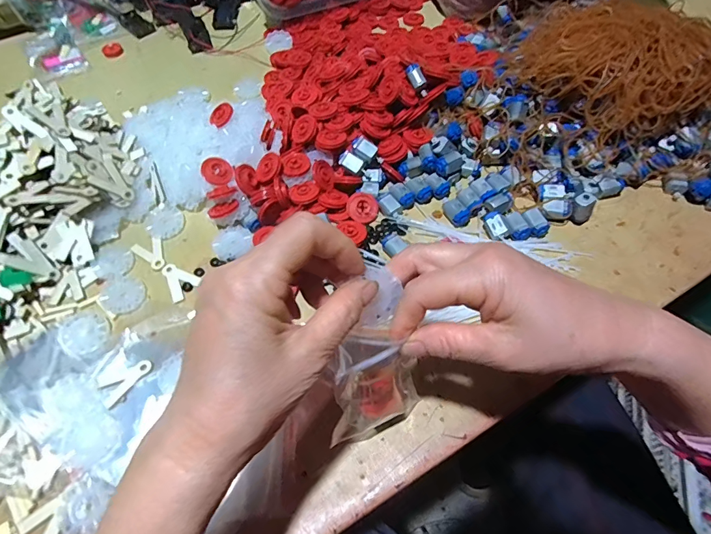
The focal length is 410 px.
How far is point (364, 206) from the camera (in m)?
0.430
